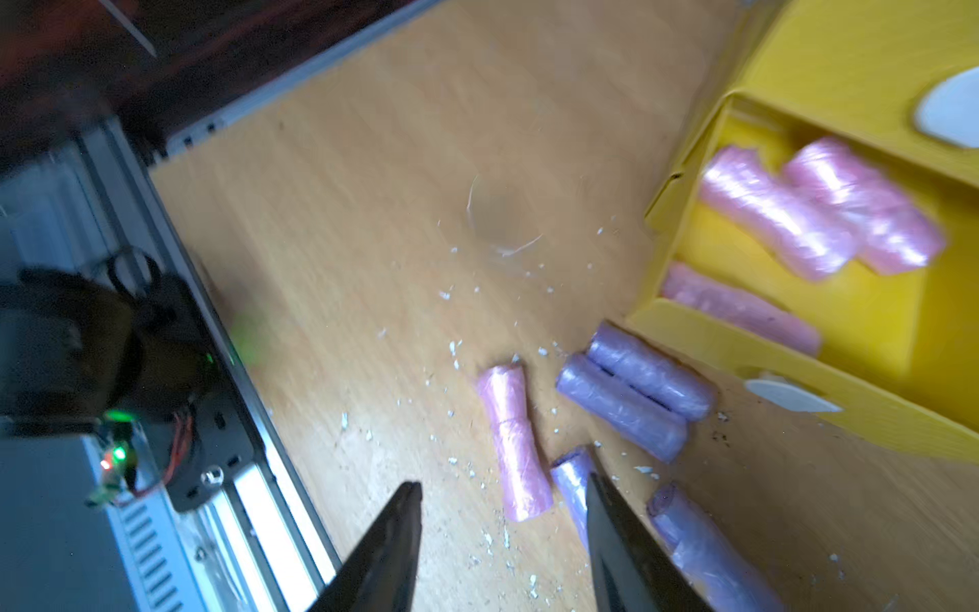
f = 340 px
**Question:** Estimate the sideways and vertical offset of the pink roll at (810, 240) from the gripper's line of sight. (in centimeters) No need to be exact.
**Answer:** right by 20 centimetres, then up by 2 centimetres

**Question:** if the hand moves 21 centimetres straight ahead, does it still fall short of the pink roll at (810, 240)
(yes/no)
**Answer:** no

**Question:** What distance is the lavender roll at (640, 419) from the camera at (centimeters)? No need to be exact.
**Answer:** 27 centimetres

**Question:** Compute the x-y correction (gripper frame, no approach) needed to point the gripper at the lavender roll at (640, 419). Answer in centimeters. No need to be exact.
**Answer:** right by 11 centimetres, then down by 11 centimetres

